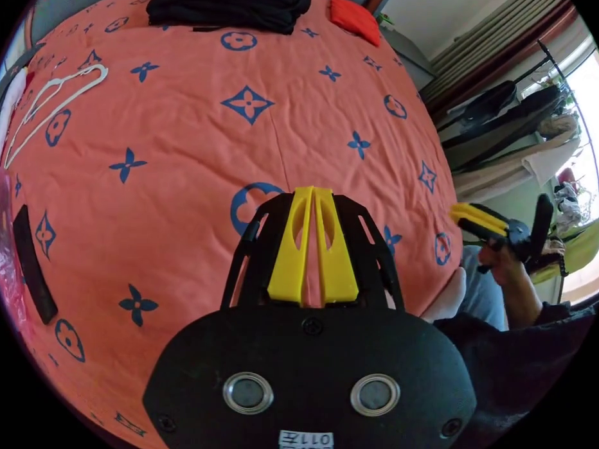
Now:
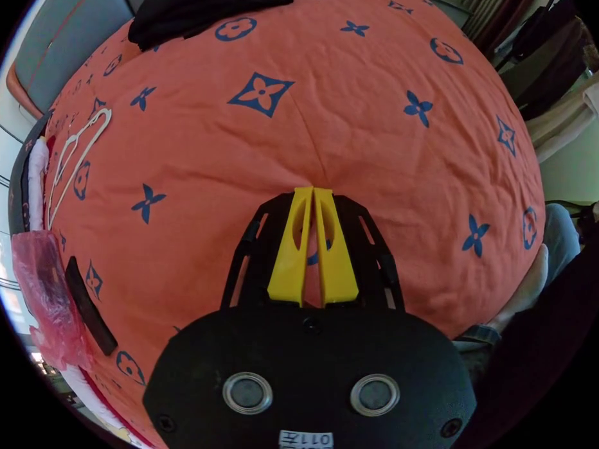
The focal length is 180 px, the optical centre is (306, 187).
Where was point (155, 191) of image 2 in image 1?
[137, 157]
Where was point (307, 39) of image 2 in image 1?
[292, 71]
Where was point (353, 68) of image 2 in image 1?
[319, 105]
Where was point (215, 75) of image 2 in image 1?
[213, 76]
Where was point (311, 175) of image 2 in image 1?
[275, 174]
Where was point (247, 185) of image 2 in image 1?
[223, 171]
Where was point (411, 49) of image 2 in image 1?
[367, 100]
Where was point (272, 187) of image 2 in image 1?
[243, 177]
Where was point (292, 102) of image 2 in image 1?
[270, 118]
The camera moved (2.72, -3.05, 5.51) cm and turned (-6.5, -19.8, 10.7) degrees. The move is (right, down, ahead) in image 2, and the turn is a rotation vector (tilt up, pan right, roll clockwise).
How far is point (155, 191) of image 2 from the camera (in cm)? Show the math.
In image 1: (137, 157)
Lens distortion: too large to triangulate
Depth by eye: about 16.3 cm
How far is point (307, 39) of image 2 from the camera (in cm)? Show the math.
In image 1: (292, 71)
Lens distortion: too large to triangulate
Depth by eye: about 21.1 cm
